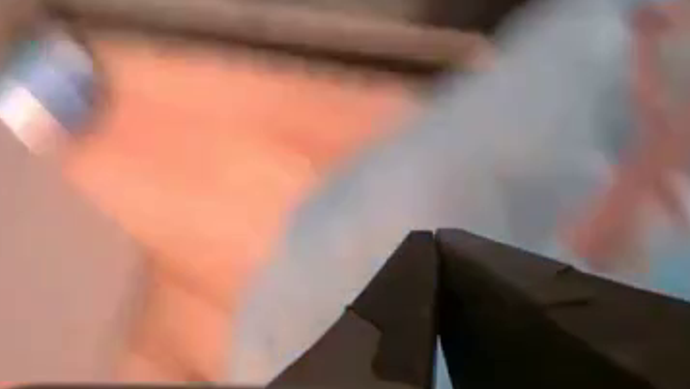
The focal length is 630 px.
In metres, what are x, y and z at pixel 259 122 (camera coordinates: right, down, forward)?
(-0.061, -0.052, 0.454)

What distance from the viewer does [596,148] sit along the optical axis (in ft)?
1.05

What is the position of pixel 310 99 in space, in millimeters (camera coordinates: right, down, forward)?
(-25, -68, 445)

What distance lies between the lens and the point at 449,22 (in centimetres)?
65.5

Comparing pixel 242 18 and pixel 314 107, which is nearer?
pixel 314 107

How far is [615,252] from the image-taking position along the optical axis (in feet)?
0.95

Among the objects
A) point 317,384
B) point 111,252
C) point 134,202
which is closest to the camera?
point 317,384

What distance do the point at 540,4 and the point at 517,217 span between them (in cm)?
38.4

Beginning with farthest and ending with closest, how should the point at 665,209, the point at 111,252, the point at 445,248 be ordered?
the point at 111,252 → the point at 665,209 → the point at 445,248

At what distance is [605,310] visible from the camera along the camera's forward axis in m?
0.07

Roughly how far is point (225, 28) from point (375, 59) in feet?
0.52

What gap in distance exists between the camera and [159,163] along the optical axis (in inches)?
18.86

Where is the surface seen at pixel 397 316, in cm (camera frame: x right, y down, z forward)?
(0.6, 1.4, 7.3)

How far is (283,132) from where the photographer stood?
1.440 ft

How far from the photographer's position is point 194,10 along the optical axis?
21.67 inches

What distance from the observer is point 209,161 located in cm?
45.6

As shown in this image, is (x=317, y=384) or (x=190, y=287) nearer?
(x=317, y=384)

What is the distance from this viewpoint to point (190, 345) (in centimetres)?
37.7

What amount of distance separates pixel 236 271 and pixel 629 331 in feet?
1.13

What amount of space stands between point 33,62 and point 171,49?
11.9 centimetres

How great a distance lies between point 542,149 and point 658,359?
0.28 meters

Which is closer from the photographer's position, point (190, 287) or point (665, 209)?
point (665, 209)

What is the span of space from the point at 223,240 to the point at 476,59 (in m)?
0.20
